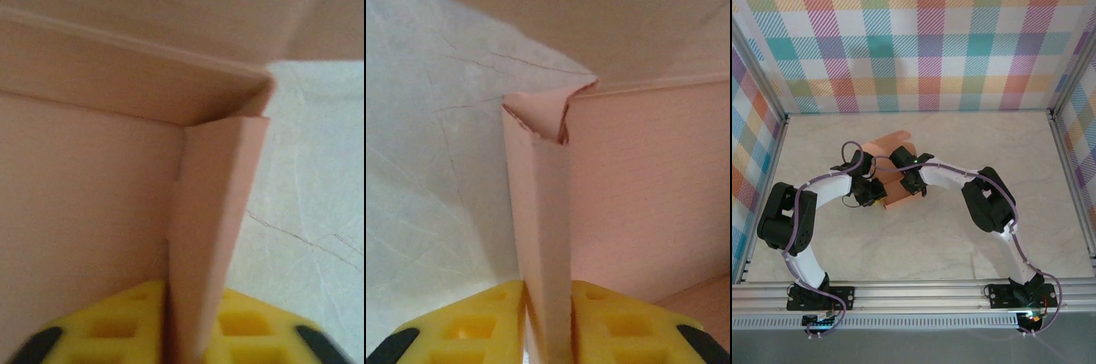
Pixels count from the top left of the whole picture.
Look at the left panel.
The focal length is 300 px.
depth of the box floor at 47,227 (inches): 3
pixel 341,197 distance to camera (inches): 4
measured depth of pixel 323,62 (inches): 4
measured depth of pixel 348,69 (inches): 4
